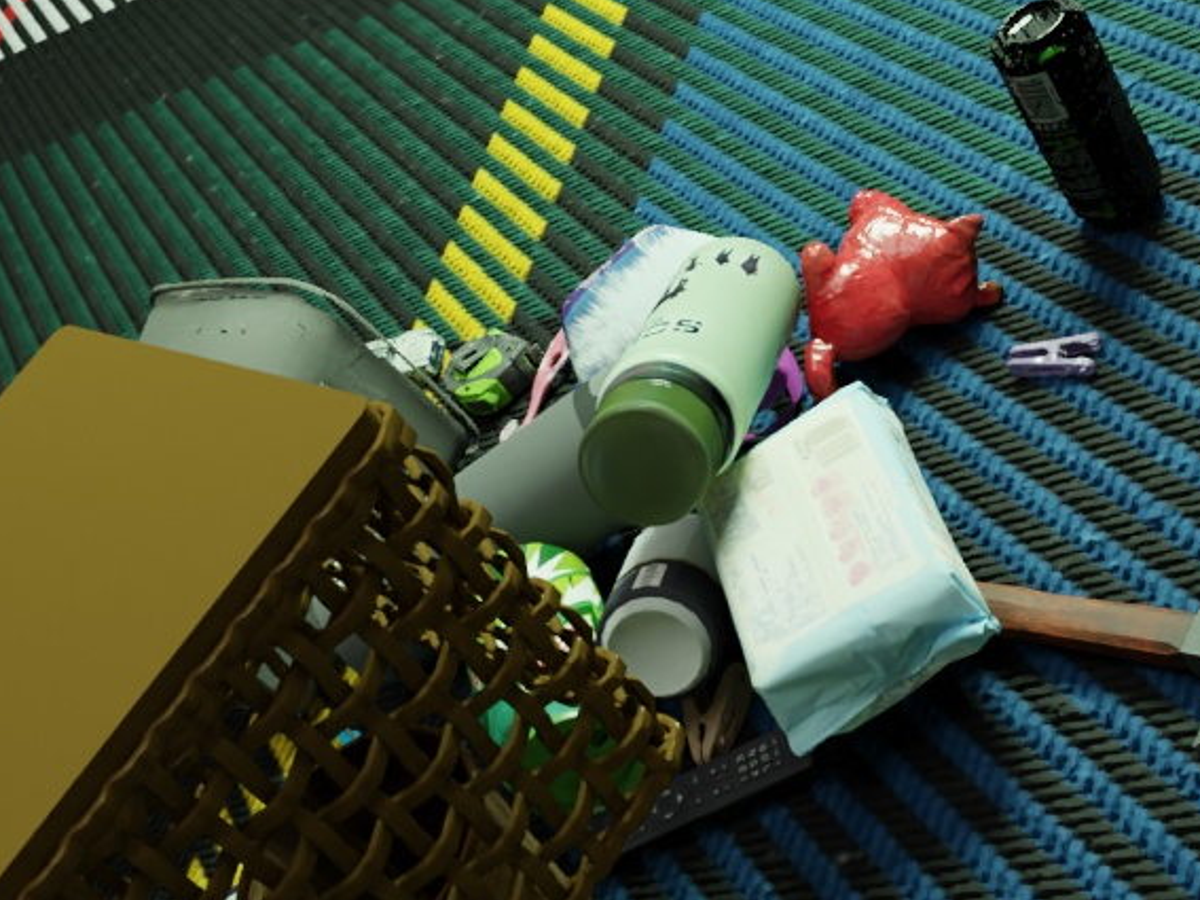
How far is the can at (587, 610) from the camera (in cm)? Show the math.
Edges: (522, 543), (573, 797)
Real span across the view ≈ 14.0 cm
Apparent span = √((573 − 522)² + (797 − 543)²) = 259 px
Focal length ≈ 1940 px
Distance from the camera = focal length × real span / apparent span = 1940 × 14.0 / 259 = 104.9 cm
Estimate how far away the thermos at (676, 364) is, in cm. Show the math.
Edges: (785, 258), (597, 506)
Real span across the view ≈ 16.4 cm
Apparent span = √((785 − 597)² + (506 − 258)²) = 311 px
Distance from the camera = focal length × real span / apparent span = 1940 × 16.4 / 311 = 102.3 cm
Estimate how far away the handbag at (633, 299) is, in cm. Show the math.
Edges: (628, 236), (769, 431)
Real span across the view ≈ 14.7 cm
Apparent span = √((769 − 628)² + (431 − 236)²) = 241 px
Distance from the camera = focal length × real span / apparent span = 1940 × 14.7 / 241 = 118.3 cm
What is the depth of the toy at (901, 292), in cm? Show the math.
Edges: (979, 214), (812, 394)
Real span across the view ≈ 13.8 cm
Apparent span = √((979 − 812)² + (394 − 214)²) = 246 px
Distance from the camera = focal length × real span / apparent span = 1940 × 13.8 / 246 = 108.8 cm
